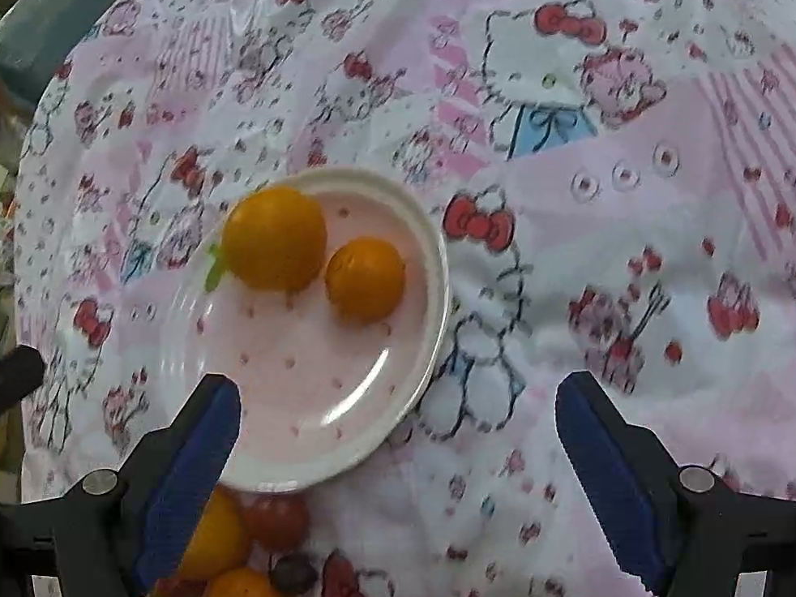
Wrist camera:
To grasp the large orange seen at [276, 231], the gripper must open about six centimetres.
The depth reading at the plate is twenty-seven centimetres.
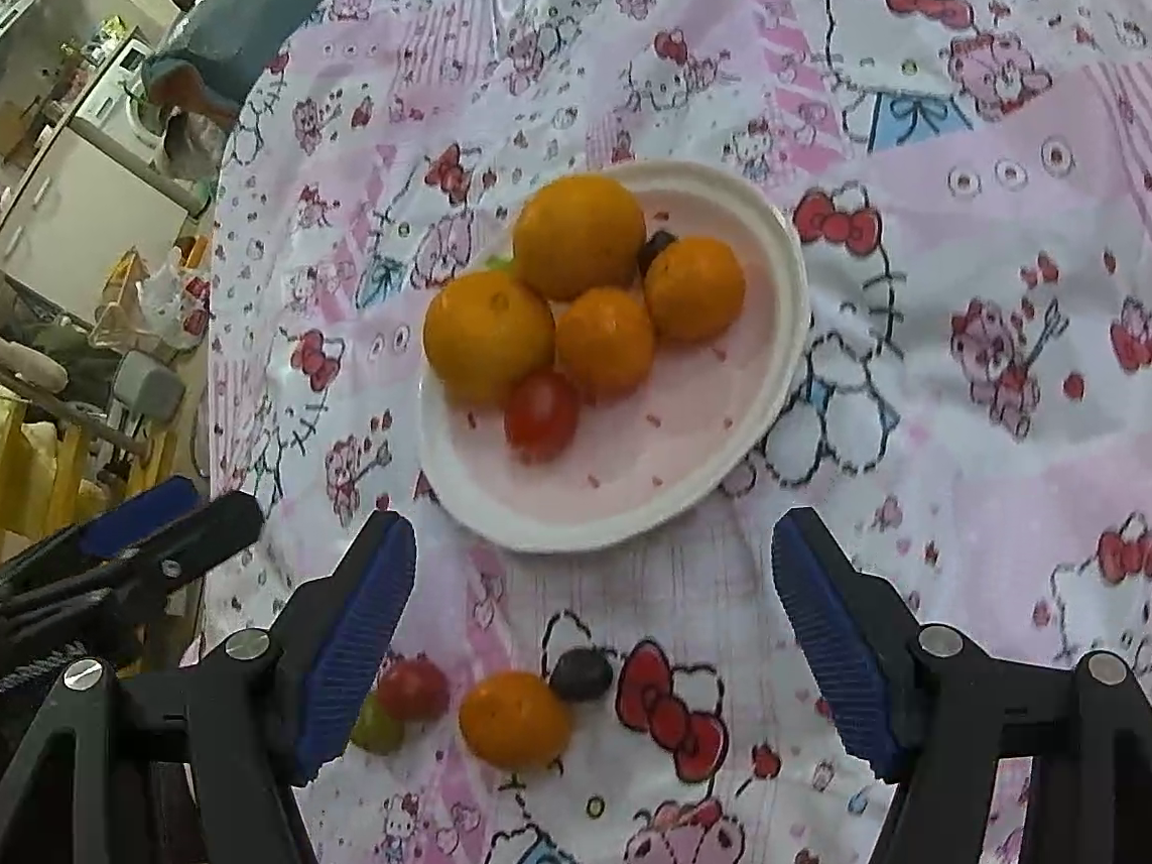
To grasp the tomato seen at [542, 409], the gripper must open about three centimetres.
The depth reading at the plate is twenty-six centimetres.
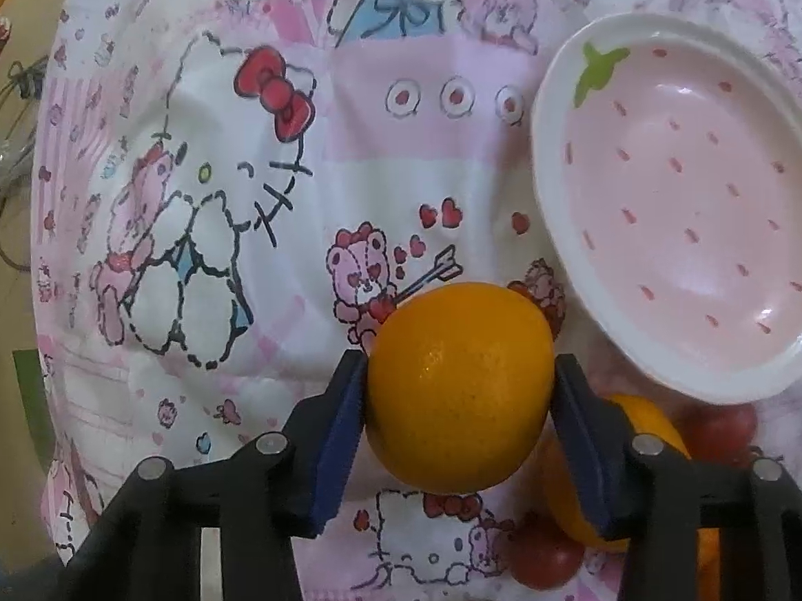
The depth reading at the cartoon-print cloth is seventeen centimetres.
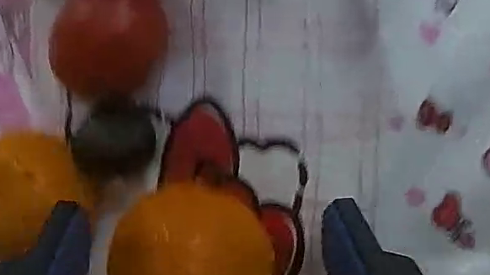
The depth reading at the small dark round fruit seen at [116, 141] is fourteen centimetres.
